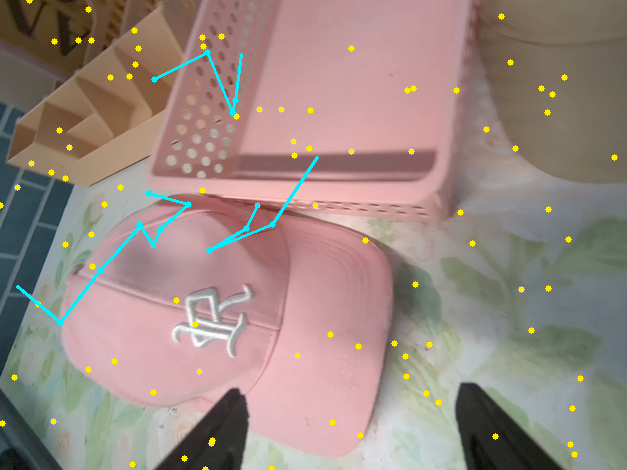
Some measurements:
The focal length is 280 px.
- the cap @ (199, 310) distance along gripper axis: 3.0 inches
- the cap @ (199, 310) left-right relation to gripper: Left
